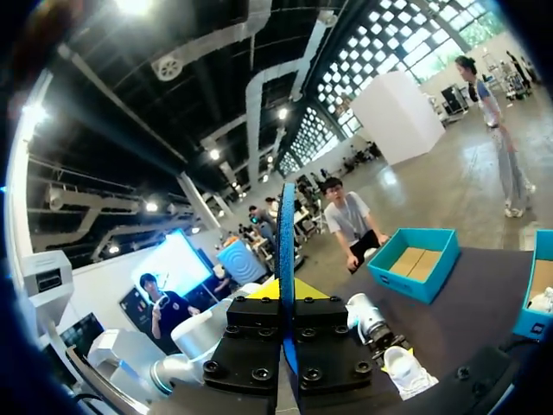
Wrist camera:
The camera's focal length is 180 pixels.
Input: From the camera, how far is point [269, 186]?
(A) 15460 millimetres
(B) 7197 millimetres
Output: B
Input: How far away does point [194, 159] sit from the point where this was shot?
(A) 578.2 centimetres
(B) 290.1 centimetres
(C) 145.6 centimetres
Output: A
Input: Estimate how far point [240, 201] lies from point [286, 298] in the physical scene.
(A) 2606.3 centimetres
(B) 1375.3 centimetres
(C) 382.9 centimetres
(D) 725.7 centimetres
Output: D
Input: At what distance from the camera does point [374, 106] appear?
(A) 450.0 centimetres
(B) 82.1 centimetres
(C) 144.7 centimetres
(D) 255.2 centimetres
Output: A
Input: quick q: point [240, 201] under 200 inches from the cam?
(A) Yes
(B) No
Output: B
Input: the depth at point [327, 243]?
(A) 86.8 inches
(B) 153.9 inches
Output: B
